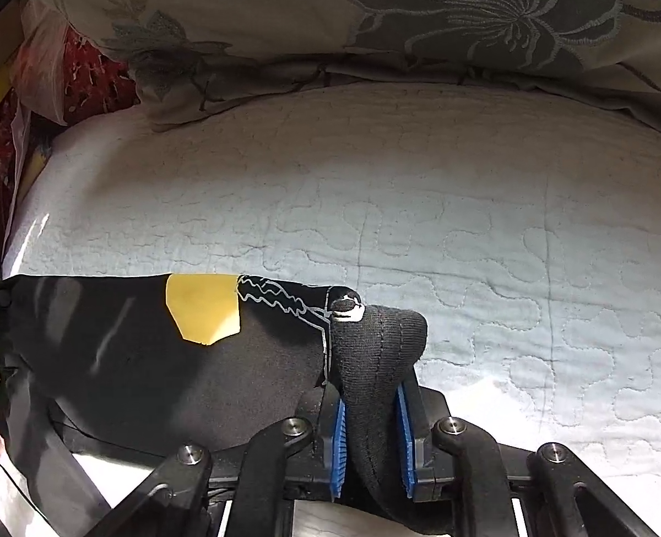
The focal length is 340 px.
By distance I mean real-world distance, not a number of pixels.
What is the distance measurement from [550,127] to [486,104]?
0.041 metres

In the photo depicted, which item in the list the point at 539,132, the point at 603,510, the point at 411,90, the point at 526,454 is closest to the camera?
the point at 603,510

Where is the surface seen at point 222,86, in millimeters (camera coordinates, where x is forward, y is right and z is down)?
(247, -95, -153)

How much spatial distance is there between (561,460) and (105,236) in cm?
33.4

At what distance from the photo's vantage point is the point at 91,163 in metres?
0.349

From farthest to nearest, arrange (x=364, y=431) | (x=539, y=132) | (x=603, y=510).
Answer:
(x=539, y=132) → (x=364, y=431) → (x=603, y=510)

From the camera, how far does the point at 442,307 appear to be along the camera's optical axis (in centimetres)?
13.8

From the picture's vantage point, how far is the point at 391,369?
0.100 meters

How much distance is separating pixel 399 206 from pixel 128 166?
285 mm

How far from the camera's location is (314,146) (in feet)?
0.659

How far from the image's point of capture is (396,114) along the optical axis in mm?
190

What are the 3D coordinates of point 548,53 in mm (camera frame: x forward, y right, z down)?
(135, 121, -126)

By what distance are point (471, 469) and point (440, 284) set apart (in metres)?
0.092

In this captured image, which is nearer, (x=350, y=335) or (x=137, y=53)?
(x=350, y=335)

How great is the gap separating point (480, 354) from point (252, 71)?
0.833 feet

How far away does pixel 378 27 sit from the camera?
0.164m

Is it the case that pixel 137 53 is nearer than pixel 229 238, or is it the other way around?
pixel 229 238

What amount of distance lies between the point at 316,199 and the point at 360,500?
148 mm

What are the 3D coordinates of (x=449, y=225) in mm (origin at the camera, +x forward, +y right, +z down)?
(151, 55, -20)

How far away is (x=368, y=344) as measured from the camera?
103 mm

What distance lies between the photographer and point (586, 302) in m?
0.116

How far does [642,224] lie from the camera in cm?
11.5

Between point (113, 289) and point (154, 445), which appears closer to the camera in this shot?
point (154, 445)
